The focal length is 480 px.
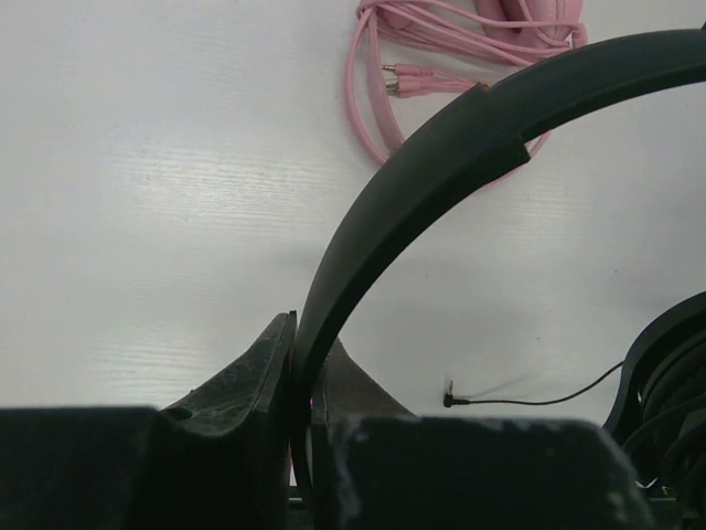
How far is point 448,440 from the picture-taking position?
0.111 feet

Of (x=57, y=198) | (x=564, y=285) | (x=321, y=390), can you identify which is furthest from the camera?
(x=564, y=285)

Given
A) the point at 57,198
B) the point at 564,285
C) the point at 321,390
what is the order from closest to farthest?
the point at 321,390
the point at 57,198
the point at 564,285

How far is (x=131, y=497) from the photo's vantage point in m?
0.030

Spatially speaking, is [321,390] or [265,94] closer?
[321,390]

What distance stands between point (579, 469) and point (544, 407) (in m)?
0.479

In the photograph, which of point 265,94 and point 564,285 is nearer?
point 265,94

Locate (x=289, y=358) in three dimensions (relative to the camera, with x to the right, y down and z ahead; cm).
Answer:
(-1.4, 2.1, 10.7)

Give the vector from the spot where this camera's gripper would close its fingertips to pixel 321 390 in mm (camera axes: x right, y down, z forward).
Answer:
(8, 5, -62)

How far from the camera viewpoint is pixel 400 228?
82 mm

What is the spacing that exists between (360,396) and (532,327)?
1.350 feet

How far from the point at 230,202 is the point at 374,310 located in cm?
15.7

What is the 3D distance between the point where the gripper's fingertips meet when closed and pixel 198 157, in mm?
290

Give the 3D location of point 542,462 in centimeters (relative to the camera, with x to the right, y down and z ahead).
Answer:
(1.3, 1.3, 3.3)

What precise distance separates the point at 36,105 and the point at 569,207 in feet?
1.545

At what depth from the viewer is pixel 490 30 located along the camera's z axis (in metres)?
0.380

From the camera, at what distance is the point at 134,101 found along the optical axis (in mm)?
380

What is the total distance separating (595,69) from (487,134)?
0.070 ft

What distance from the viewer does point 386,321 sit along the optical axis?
43.1 centimetres

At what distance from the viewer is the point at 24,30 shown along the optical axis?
361 mm

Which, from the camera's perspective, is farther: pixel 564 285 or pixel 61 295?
pixel 564 285

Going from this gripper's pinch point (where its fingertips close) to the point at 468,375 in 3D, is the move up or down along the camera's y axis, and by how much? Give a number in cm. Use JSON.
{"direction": "down", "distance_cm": 8.4}

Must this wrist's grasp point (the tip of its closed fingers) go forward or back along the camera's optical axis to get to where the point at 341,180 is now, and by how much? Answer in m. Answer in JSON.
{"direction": "forward", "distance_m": 0.268}

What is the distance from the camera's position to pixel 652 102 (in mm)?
472

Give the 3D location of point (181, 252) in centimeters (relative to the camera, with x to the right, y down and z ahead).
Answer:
(-14.4, -1.1, 39.3)

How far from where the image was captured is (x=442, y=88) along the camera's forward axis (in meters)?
0.427

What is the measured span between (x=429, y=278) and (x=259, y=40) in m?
0.252
